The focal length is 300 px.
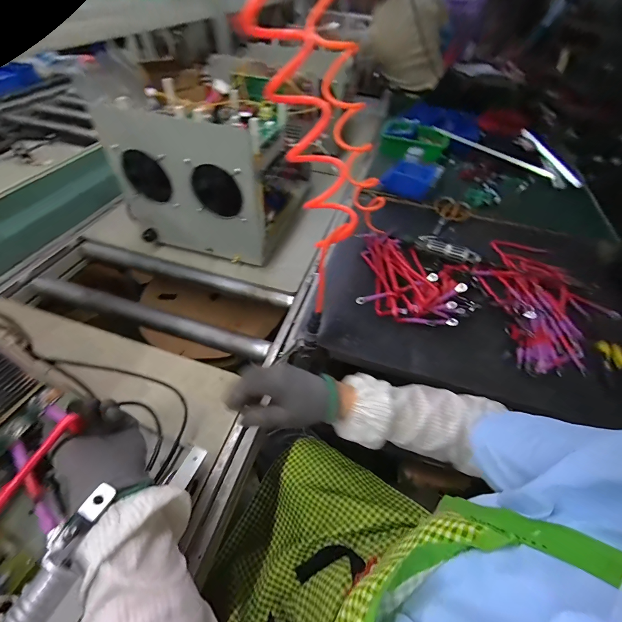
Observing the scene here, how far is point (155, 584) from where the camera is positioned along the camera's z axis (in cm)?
27.3

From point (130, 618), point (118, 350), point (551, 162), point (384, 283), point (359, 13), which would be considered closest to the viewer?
point (130, 618)

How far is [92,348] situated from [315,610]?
559 millimetres

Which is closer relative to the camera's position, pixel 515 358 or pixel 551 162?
pixel 515 358

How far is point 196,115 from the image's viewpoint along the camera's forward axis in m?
0.58

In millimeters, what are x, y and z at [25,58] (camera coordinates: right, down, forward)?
(-1380, -1220, 1463)

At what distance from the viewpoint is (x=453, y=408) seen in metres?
0.39

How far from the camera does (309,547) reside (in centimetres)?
49.5

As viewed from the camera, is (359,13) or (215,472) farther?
(359,13)

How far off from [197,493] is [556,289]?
0.81 metres

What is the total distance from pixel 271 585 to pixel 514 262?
2.807ft

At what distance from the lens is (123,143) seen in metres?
0.58

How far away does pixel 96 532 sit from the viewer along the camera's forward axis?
0.29 m

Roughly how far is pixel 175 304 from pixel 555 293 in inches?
37.82

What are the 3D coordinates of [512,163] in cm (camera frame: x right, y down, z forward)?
(73.0, -53.3, 109.6)

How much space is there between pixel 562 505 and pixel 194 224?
28.49 inches

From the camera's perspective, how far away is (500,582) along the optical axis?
7.79 inches

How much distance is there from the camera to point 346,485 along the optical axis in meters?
0.55

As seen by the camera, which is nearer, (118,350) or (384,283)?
(118,350)

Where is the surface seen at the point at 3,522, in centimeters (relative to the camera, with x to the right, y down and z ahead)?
(-37.5, 25.8, 36.9)

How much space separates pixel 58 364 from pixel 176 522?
0.26 metres

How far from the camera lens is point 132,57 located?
141.6cm

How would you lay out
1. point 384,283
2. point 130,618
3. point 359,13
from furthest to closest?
point 359,13
point 384,283
point 130,618
